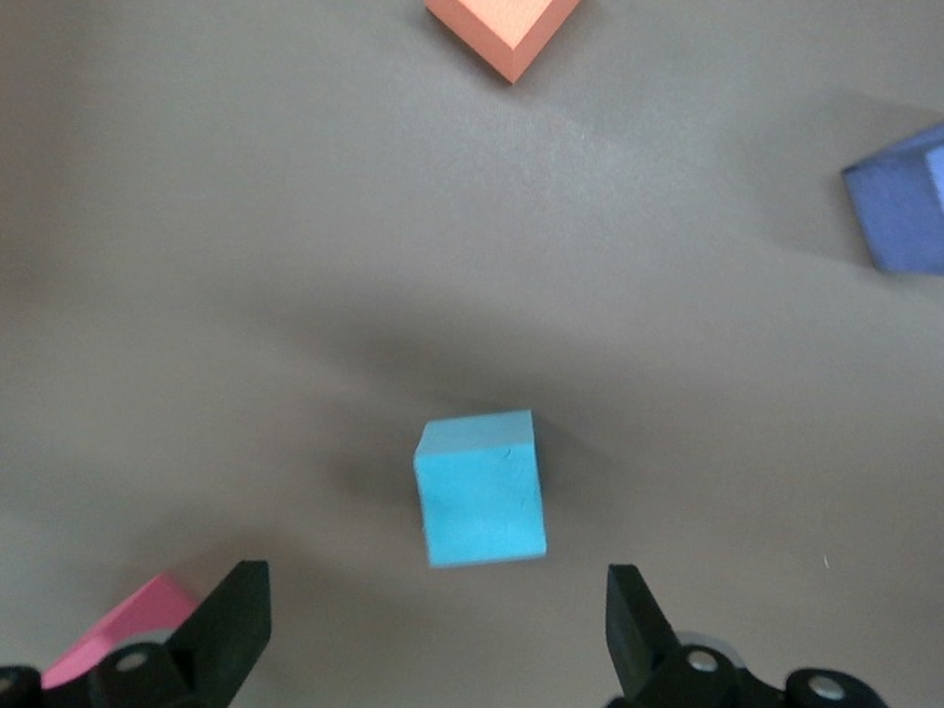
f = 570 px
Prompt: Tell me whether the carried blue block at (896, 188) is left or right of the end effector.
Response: Right!

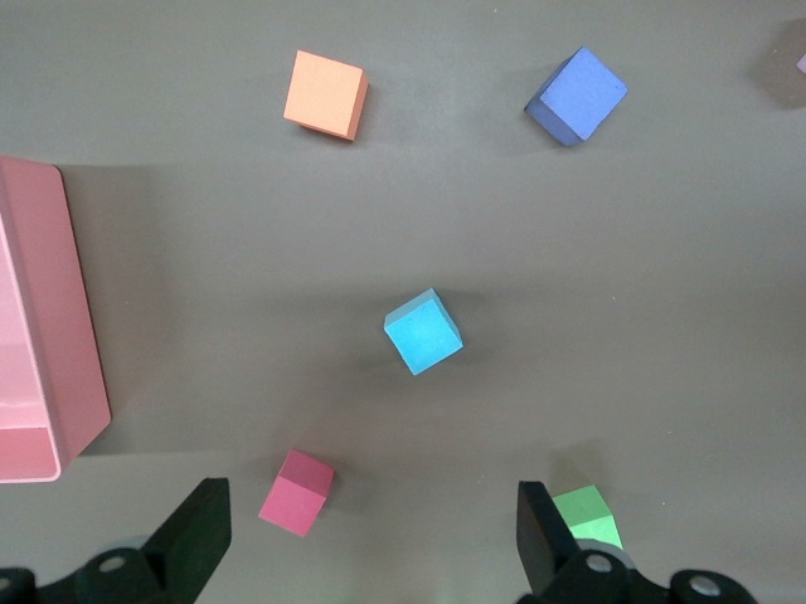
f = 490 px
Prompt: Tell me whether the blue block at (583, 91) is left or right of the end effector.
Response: Right!

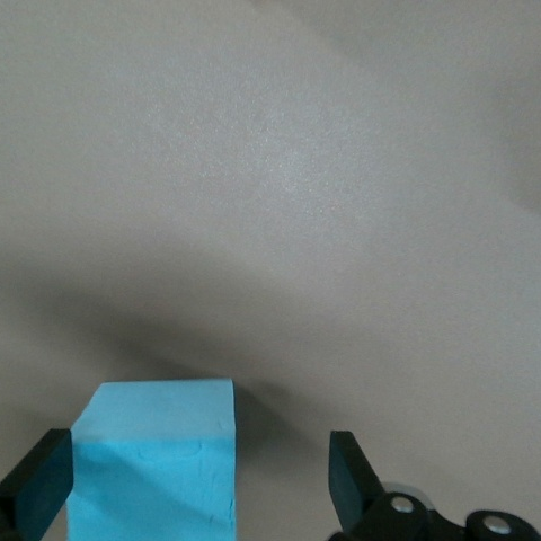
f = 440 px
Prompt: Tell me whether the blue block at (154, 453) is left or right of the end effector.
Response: Left!

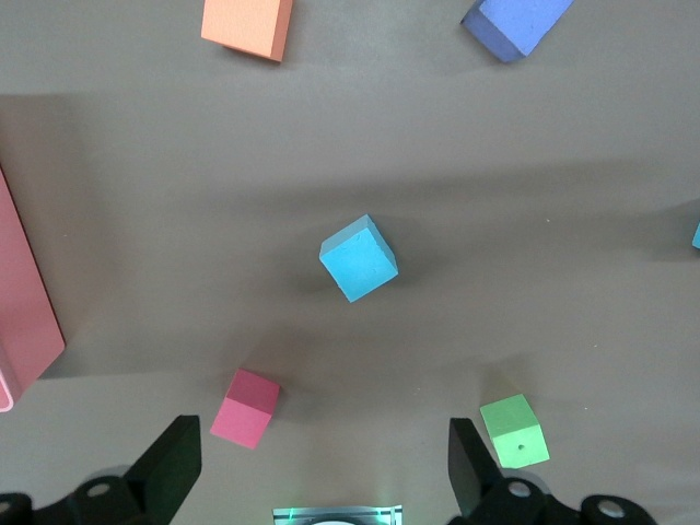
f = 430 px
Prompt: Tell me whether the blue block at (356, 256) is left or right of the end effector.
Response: Right!

